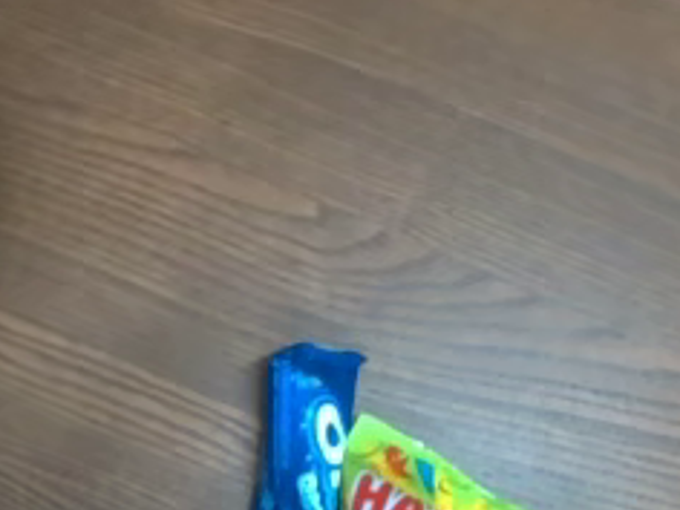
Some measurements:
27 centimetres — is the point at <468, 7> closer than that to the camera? No
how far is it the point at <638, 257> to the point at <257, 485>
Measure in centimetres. 25.3 centimetres
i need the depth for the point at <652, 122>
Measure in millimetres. 568 millimetres
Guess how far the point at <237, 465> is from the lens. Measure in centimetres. 48.9 centimetres
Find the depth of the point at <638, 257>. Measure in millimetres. 543 millimetres
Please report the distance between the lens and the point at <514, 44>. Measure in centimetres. 57.3 centimetres
